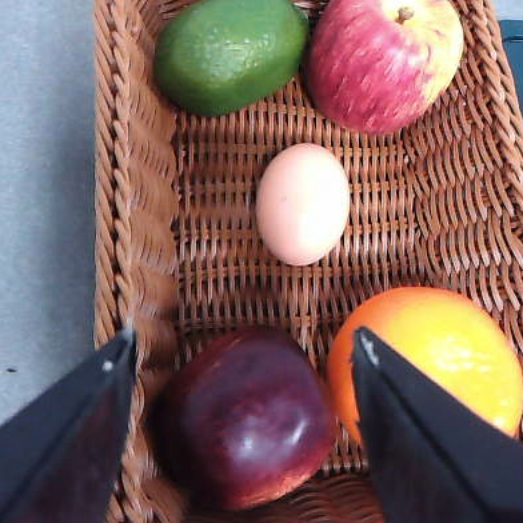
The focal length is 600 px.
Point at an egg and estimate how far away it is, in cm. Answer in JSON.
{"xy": [303, 190], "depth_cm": 27.2}
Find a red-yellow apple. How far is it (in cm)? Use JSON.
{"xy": [386, 46], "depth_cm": 26.9}
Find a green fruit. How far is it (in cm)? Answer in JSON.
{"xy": [231, 48], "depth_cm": 27.3}
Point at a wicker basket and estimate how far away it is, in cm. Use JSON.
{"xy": [444, 215], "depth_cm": 31.0}
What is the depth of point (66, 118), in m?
0.313
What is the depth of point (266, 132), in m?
0.323
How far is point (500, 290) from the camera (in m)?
0.281
